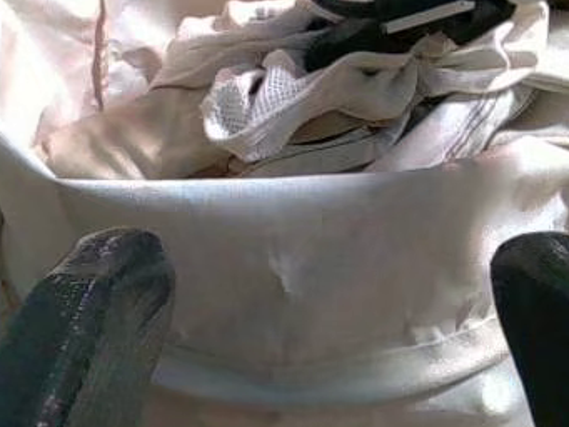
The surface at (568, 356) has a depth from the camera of 8.2 cm.
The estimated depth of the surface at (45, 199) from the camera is 25.9 cm.
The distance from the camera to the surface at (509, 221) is 29.9 cm.
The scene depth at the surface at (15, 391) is 6.2 cm.
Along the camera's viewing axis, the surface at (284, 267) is 26.7 cm out.
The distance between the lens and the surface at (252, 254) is 26.1 cm.
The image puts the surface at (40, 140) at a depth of 36.2 cm.
